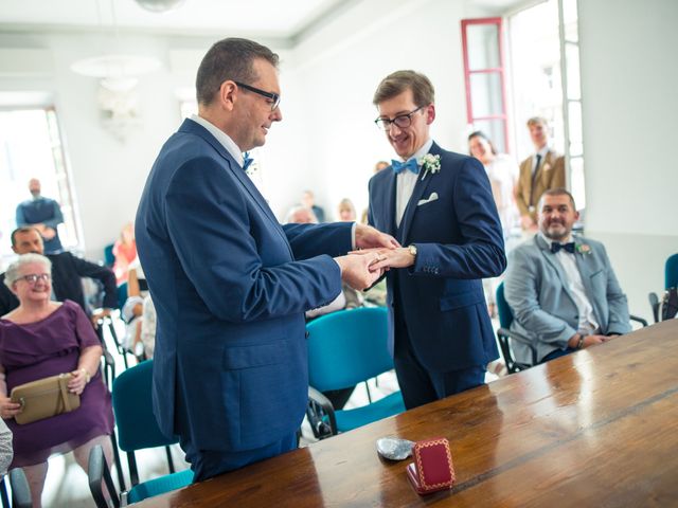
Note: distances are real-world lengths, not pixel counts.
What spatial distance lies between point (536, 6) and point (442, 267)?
4.91 meters

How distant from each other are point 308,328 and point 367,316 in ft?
1.08

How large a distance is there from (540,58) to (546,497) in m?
7.70

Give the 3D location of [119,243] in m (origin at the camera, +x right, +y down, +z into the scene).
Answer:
(-3.26, -0.15, 7.92)

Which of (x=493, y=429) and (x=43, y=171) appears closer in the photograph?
(x=493, y=429)

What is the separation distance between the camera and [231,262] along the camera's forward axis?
1221 mm

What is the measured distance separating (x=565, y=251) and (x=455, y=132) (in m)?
3.53

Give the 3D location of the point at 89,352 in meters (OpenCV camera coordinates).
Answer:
(-1.35, 0.54, 2.89)

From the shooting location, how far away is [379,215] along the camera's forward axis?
84.9 inches

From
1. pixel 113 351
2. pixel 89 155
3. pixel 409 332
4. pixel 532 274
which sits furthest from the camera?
pixel 89 155

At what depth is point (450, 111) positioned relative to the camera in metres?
6.25

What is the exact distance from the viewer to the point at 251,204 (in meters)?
1.33

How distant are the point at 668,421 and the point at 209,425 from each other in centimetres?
116

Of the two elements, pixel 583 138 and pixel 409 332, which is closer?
pixel 409 332

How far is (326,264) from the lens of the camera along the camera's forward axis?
1427 mm

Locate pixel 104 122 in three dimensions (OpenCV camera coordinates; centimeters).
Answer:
(-371, -209, 846)

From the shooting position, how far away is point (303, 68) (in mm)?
9617

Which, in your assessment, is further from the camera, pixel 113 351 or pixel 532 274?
pixel 113 351

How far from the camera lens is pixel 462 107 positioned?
19.7ft

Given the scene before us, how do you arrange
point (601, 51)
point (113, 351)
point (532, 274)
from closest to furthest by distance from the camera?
point (532, 274) < point (601, 51) < point (113, 351)

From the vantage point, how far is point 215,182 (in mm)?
1243

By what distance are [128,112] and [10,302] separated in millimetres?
5623

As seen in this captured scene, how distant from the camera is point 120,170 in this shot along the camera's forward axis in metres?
8.63
